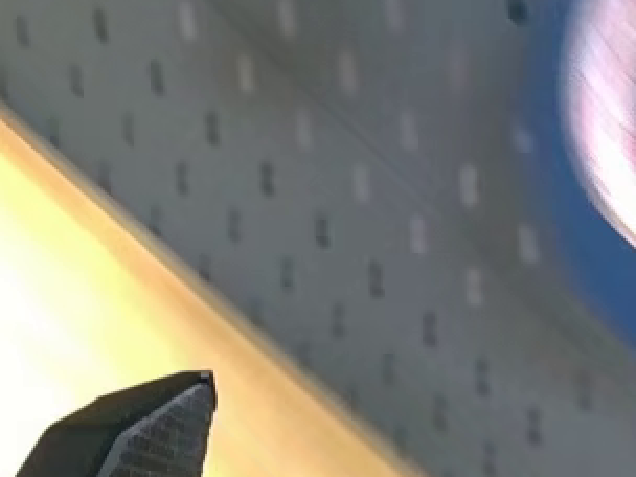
Q1. What's the depth of the point at (x=540, y=415) in this frame? Answer in centimetres. Roughly is fine.
A1. 23

Q2. Tell me how far into the scene the point at (x=419, y=310) sits, measured from the camera. Answer in centimetres. Roughly is fine.
A2. 23

Q3. From the viewpoint of this shot, is the point at (x=406, y=383) under 10 centimetres away?
A3. nope

Q4. I want to know how far the point at (x=521, y=379) is from the camera. Answer in centimetres. Roughly is fine.
A4. 23

Q5. Report the point-to-point distance between the point at (x=419, y=310) and the point at (x=235, y=155). Answer in centimetres. Roughly is fine.
A5. 7

Q6. Find the depth of the point at (x=235, y=155). Answer in centimetres. Roughly is fine.
A6. 24

Q7. The point at (x=461, y=344) and the point at (x=342, y=237): distance? Answer in centimetres. Roughly is fine.
A7. 5

